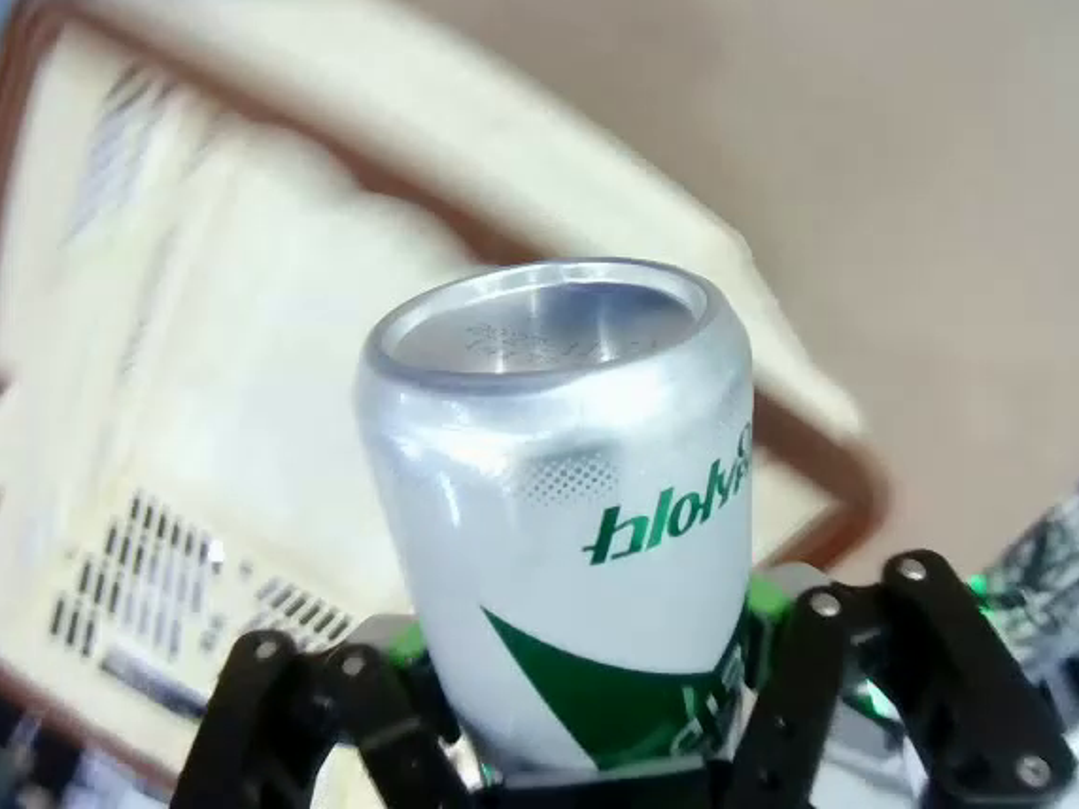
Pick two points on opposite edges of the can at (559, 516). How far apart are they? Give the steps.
Actual size ≈ 5.2 cm
Edge pixels: (394, 535), (749, 496)
Apparent size = √((749 - 394)² + (535 - 496)²) = 357 px
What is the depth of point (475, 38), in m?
0.297
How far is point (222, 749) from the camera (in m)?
0.083
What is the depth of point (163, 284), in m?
0.326
